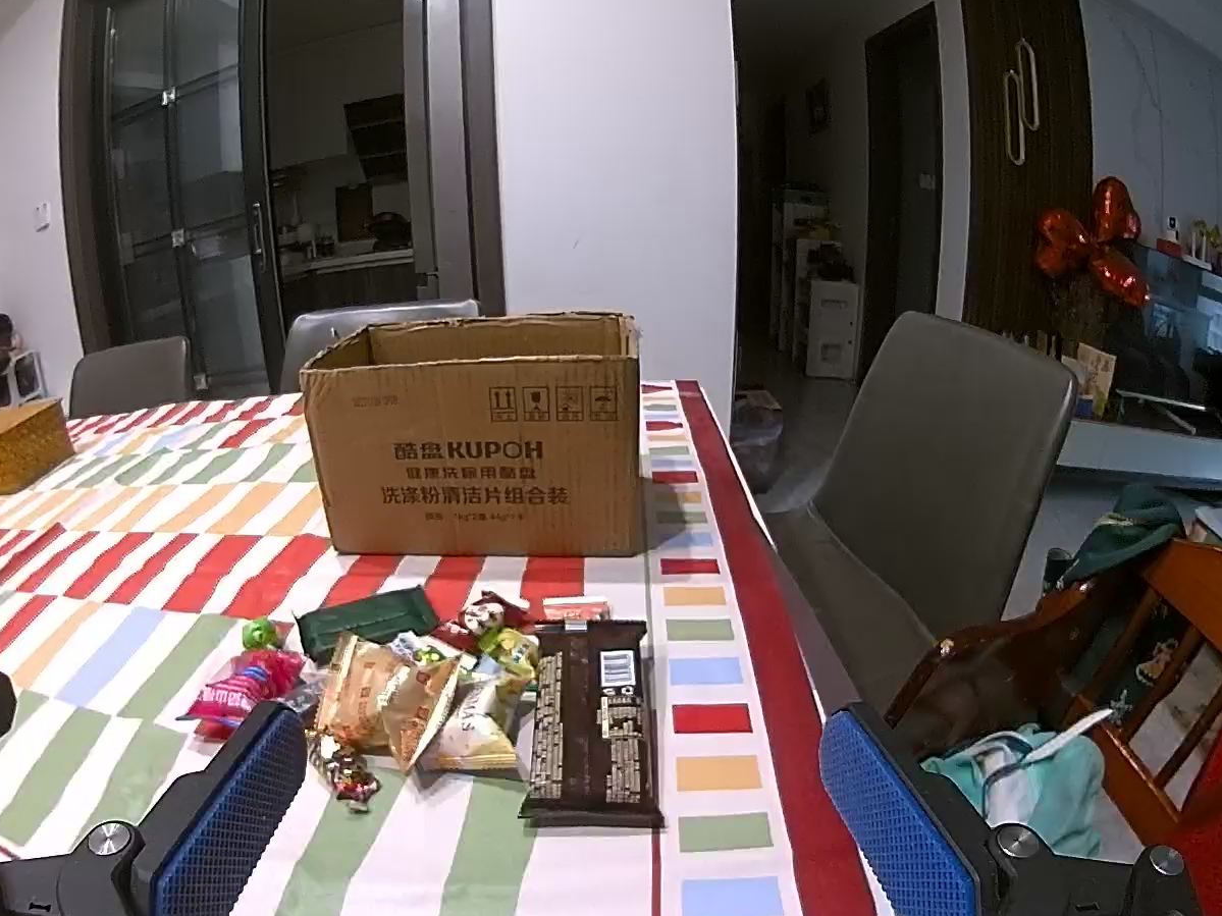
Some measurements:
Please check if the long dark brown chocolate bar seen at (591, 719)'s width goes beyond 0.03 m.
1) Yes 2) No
1)
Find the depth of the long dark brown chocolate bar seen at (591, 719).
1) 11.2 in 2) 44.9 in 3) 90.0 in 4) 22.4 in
1)
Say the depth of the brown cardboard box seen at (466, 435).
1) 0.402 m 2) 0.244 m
1)
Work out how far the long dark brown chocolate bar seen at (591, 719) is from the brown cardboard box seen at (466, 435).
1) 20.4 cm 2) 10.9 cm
1)
